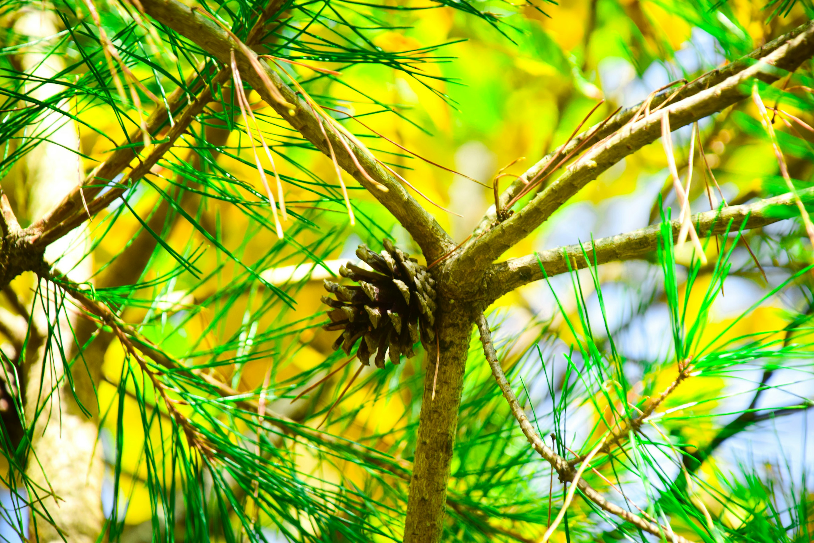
<question>Grasp planning: width of the pine cone located at (382, 305), in cm?</question>
<answer>approximately 4.6 centimeters</answer>
<question>Please tell me the depth of the pine cone located at (382, 305) as seen from the camera. (Unit: cm)</question>
<answer>approximately 26.3 centimeters</answer>
